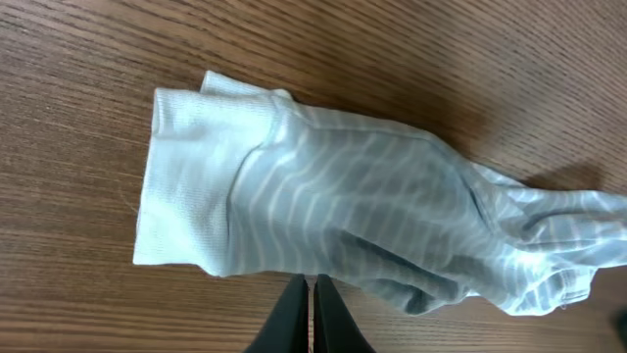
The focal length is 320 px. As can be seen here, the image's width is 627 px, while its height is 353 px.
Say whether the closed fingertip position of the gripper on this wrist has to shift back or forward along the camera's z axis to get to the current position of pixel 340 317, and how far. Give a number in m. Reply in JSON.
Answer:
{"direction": "back", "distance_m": 0.028}

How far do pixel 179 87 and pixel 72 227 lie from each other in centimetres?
7.6

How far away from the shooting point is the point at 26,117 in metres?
0.109

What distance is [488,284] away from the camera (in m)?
0.199

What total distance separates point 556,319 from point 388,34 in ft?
1.045

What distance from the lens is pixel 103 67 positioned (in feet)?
0.353

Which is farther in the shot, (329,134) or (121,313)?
(121,313)

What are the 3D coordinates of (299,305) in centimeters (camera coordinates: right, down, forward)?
(-0.3, 2.9, 7.3)

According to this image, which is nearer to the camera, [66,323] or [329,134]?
[329,134]

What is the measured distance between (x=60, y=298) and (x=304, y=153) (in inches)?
5.19

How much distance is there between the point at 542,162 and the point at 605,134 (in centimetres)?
4.4

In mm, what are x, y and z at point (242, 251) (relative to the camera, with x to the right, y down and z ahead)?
(-32, 33, 143)

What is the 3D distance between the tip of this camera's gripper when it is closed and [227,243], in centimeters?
5.6

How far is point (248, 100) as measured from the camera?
119mm

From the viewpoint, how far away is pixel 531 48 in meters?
0.148

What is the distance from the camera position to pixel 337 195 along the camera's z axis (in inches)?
5.90

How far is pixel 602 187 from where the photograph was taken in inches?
8.44

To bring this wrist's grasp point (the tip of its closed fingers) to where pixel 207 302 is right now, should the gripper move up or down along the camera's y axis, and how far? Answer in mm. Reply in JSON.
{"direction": "down", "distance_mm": 33}

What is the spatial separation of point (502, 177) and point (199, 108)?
0.165 metres

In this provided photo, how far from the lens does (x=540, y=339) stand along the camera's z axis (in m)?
0.304

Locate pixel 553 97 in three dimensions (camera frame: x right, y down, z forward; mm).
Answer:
(126, -42, 165)

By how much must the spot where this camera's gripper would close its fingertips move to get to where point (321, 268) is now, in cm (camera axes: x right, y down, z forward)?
(0.5, 1.2, 6.6)

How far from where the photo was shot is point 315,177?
142 mm

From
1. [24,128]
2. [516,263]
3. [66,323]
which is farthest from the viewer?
[516,263]

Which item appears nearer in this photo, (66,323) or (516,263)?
(66,323)

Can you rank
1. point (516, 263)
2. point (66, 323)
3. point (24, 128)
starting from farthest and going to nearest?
point (516, 263)
point (66, 323)
point (24, 128)

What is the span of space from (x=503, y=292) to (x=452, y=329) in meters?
0.067
